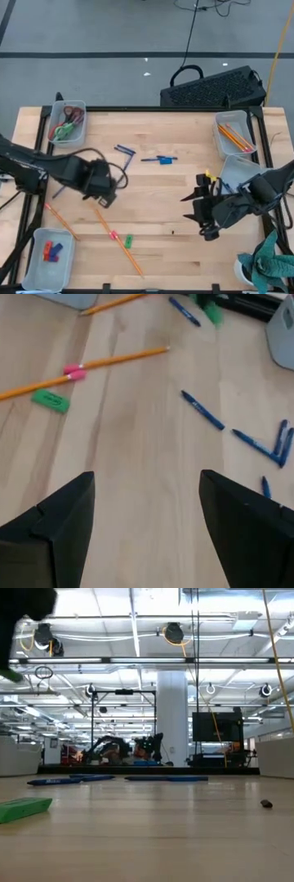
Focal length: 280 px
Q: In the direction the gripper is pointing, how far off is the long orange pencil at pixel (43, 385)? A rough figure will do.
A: Around 287 millimetres forward.
